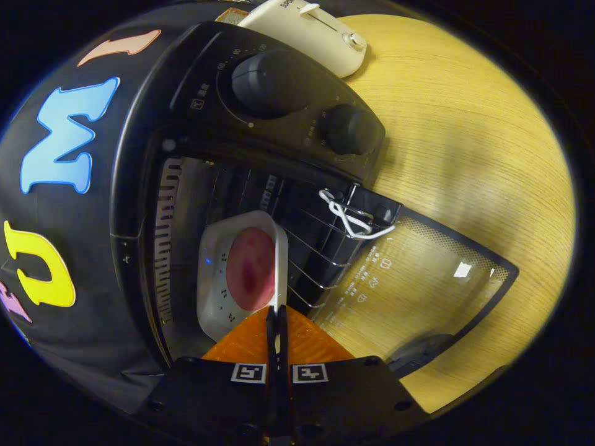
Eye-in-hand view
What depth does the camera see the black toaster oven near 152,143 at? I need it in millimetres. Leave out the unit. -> 57
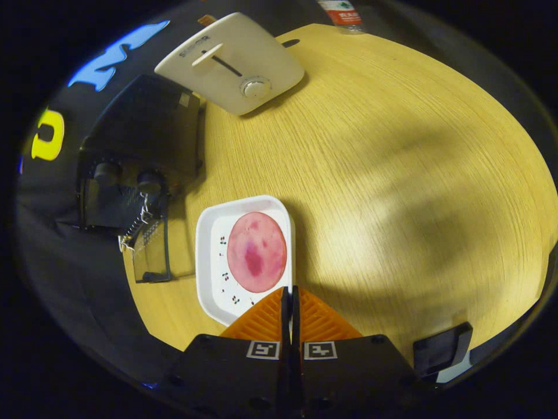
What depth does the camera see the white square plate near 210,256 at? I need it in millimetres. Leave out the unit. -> 222
